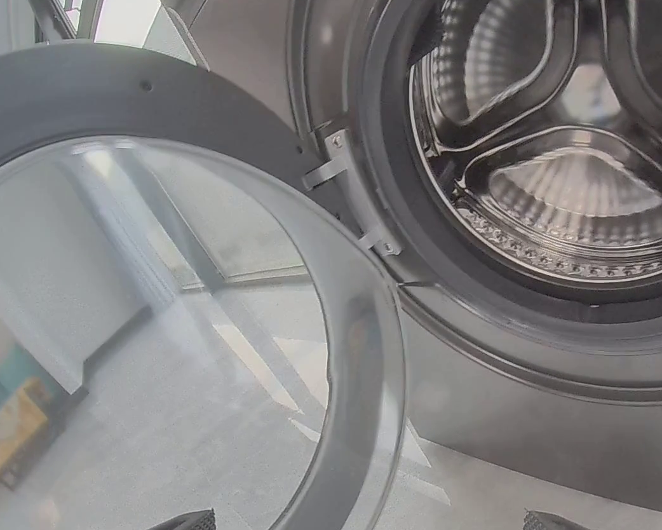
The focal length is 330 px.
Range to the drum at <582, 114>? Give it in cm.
35.8 cm
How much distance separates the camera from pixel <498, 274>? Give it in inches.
12.1 in
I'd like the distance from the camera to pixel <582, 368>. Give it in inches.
9.5 in
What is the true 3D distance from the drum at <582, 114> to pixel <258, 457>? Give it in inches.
36.3 in
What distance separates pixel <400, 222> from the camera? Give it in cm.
29.2 cm
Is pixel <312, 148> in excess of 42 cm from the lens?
nope
